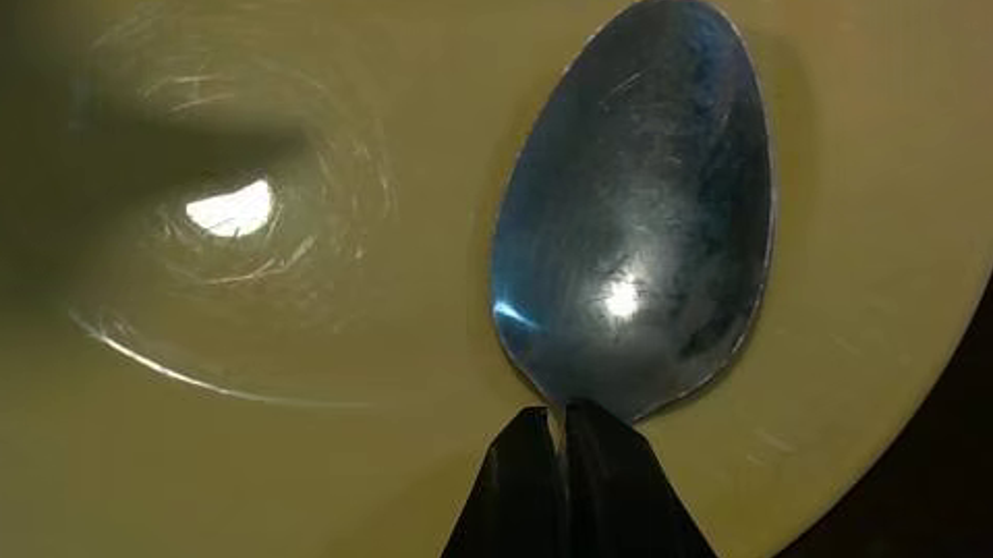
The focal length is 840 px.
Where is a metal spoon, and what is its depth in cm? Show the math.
Location: (629, 266)
Endpoints: (512, 172), (771, 237)
Size in the image = sqrt((771 - 512)**2 + (237 - 172)**2) = 267 px
True size ~ 3.6 cm
Depth = focal length * true size / size in the image = 840 * 3.6 / 267 = 11.3 cm
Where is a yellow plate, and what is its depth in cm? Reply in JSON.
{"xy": [168, 115], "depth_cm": 11.6}
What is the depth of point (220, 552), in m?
0.100
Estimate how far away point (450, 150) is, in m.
0.120
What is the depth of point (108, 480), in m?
0.106
